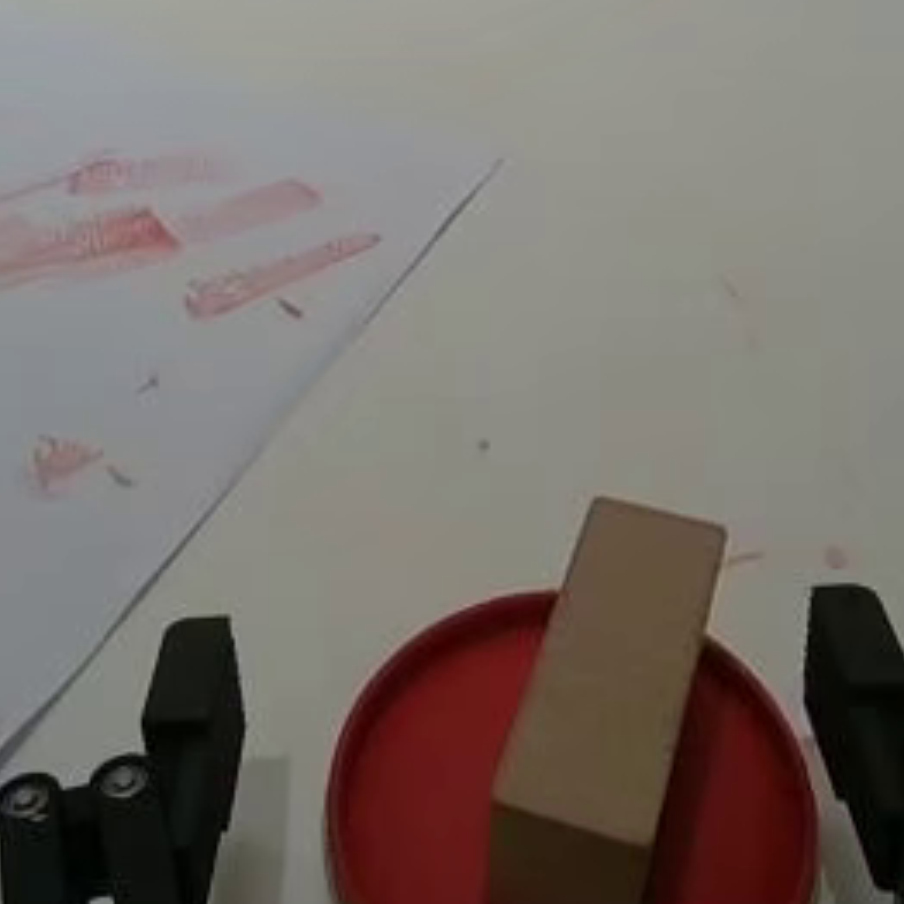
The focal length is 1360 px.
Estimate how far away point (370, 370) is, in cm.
24.8
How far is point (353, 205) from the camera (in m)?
0.285
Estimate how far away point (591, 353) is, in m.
0.254
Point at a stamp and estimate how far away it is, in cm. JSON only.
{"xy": [608, 691], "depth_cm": 14.5}
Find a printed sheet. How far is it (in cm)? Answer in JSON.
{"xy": [74, 502], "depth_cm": 22.2}
